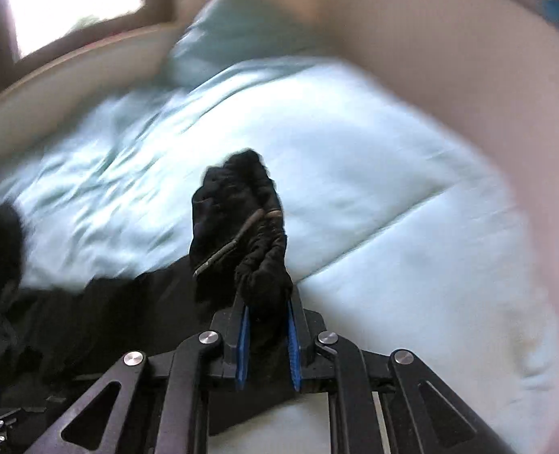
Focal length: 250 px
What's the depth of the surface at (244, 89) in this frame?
Roughly 41 cm.
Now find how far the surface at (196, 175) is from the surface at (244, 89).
Roughly 19 cm.
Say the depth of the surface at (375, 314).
Roughly 24 cm.
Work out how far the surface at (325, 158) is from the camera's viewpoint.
Roughly 30 cm.
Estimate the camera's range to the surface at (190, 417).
Roughly 4 cm.
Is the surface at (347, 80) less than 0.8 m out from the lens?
Yes.
